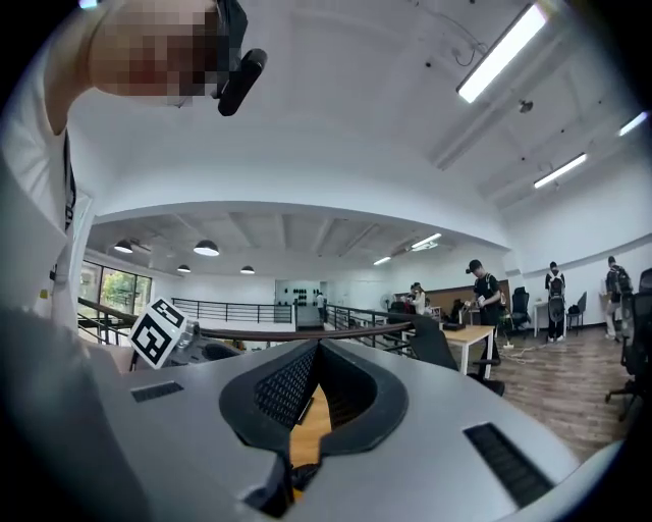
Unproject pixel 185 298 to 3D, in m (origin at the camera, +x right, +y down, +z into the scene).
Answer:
(-6.214, 1.703, 5.401)

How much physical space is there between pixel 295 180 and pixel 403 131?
194.9cm

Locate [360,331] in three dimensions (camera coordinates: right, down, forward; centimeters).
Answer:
(31.8, 65.8, 132.3)

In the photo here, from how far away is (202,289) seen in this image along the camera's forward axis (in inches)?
224.18

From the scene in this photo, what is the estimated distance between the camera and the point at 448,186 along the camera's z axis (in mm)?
2163

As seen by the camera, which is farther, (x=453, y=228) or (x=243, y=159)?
(x=453, y=228)

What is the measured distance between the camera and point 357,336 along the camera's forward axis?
4.250ft

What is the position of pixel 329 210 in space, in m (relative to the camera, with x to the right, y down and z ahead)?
(0.042, -0.499, 1.511)

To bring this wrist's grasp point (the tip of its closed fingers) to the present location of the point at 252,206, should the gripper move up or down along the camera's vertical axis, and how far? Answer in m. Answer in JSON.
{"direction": "up", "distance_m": 0.580}

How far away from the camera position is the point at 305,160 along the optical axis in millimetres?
1567

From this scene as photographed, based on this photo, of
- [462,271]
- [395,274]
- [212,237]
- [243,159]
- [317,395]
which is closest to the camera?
[317,395]

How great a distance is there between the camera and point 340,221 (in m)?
4.518

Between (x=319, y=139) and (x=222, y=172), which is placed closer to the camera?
(x=222, y=172)

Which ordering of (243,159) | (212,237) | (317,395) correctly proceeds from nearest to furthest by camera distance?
(317,395)
(243,159)
(212,237)

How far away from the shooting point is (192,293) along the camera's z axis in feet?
18.132

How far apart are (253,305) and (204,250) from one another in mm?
4124

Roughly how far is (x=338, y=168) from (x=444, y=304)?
571.5 centimetres

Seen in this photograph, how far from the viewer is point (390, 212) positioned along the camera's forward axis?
1627mm

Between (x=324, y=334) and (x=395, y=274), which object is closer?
(x=324, y=334)

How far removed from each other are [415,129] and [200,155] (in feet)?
9.846

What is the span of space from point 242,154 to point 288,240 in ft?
15.015

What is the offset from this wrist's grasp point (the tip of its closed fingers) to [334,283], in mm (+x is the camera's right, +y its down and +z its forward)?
(436, 1054, 6964)

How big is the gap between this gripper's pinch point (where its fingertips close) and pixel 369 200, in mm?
1726

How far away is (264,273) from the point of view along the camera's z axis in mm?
6371

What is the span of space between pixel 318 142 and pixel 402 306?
11.816ft

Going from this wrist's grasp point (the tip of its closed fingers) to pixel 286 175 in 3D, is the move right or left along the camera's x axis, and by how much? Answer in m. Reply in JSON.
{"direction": "left", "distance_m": 0.394}

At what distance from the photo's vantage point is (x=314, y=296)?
23.587ft
